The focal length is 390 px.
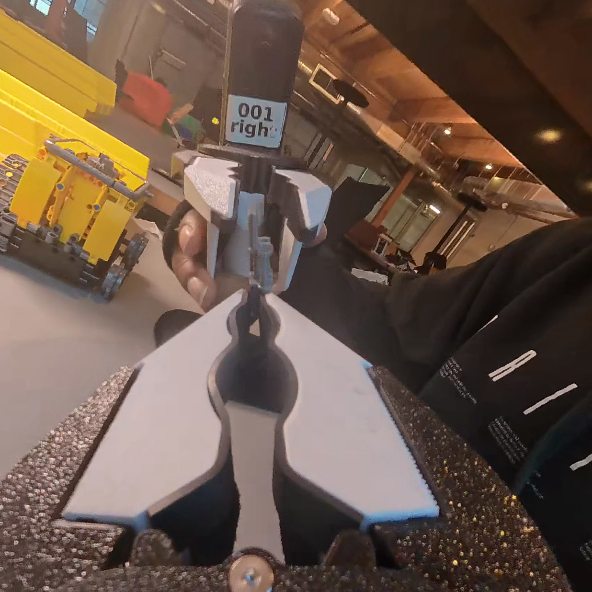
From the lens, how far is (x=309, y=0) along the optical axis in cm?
485.7

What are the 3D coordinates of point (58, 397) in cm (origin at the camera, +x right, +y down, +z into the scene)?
(-15.9, 7.0, 23.7)

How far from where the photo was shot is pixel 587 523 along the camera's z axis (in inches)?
8.02

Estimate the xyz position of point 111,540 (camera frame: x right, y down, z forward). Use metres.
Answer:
(-0.029, 0.039, 0.054)

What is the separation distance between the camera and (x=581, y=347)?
27.9cm

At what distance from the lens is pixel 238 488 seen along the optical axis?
0.815ft

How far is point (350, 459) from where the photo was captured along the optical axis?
0.072m

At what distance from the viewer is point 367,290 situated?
1.531 ft

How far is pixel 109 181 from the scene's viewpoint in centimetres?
33.8

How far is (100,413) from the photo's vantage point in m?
0.077

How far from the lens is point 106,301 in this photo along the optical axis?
379mm

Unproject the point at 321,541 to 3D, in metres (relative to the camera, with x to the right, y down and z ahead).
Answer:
(0.004, 0.047, 0.068)
